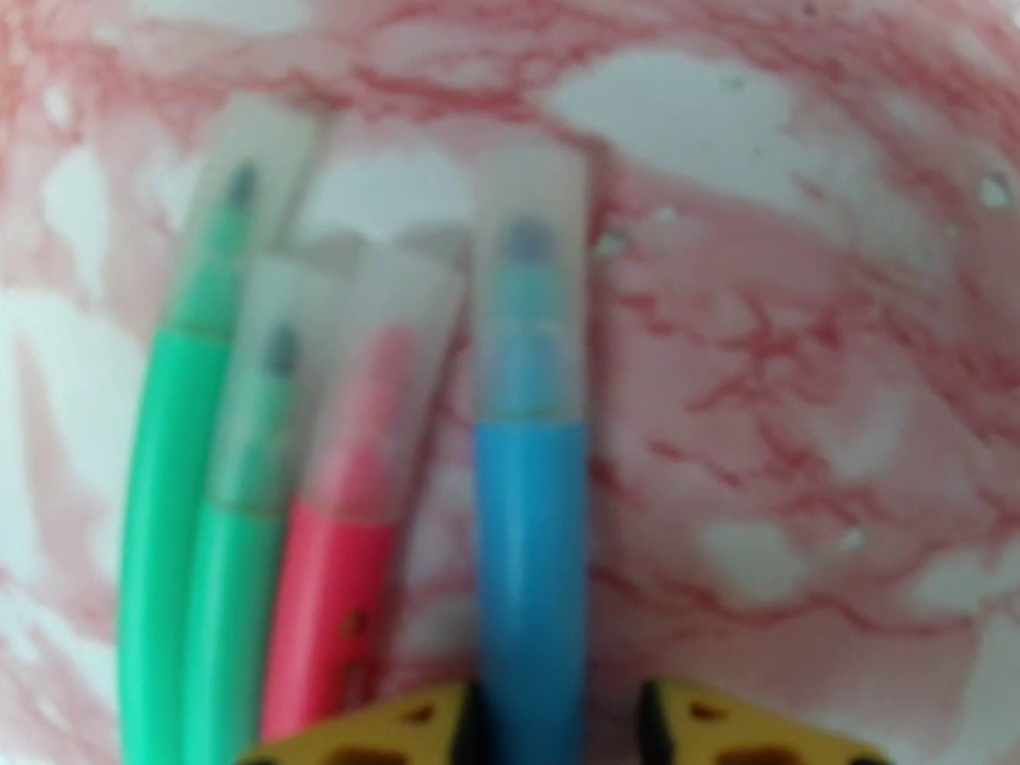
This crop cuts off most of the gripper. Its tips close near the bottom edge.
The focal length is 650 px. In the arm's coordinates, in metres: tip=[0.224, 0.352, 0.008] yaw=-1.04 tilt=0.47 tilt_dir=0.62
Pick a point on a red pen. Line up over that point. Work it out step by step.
Red pen: at (332, 584)
Spot straight below the gripper: (581, 718)
Gap right in the image ~ -0.034 m
Gap up in the image ~ 0.025 m
Image right, in the arm's axes = (cos(yaw), sin(yaw)) = (cos(-1.04), sin(-1.04)) = (0.506, -0.862)
Image up, in the arm's axes = (-sin(yaw), cos(yaw)) = (0.862, 0.506)
Move = gap right * image right + gap up * image up = -0.034 * (0.506, -0.862) + 0.025 * (0.862, 0.506) = (0.004, 0.042) m
Goal = tip + move = (0.224, 0.352) + (0.004, 0.042) = (0.228, 0.394) m
Length of the move = sqrt(0.004**2 + 0.042**2) = 0.042 m
Lined up to begin with (within 0.02 m)? 0.042 >= 0.02, so no
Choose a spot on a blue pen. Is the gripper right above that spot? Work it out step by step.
Blue pen: at (530, 570)
Spot straight below the gripper: (581, 718)
Gap right in the image ~ -0.006 m
Gap up in the image ~ 0.028 m
Image right, in the arm's axes = (cos(yaw), sin(yaw)) = (cos(-1.04), sin(-1.04)) = (0.506, -0.862)
Image up, in the arm's axes = (-sin(yaw), cos(yaw)) = (0.862, 0.506)
Move = gap right * image right + gap up * image up = -0.006 * (0.506, -0.862) + 0.028 * (0.862, 0.506) = (0.021, 0.019) m
Goal = tip + move = (0.224, 0.352) + (0.021, 0.019) = (0.245, 0.371) m
Length of the move = sqrt(0.021**2 + 0.019**2) = 0.028 m
Lined up (within 0.02 m)? 0.028 >= 0.02, so no
